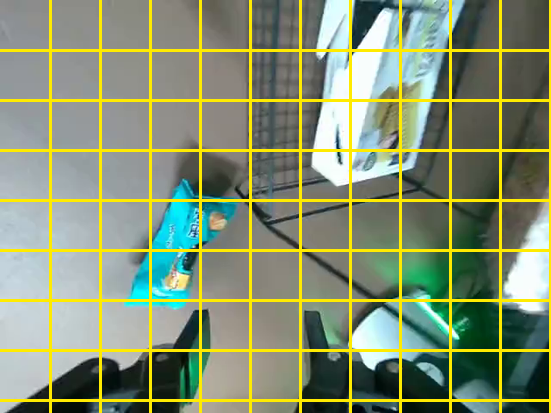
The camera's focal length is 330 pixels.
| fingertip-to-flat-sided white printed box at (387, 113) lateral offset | Right 0.10 m |
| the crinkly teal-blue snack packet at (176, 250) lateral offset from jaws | Left 0.07 m |
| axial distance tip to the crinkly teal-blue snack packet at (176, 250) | 0.11 m |
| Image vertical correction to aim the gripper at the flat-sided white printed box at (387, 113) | Up |
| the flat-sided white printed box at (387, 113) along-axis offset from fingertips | 0.12 m |
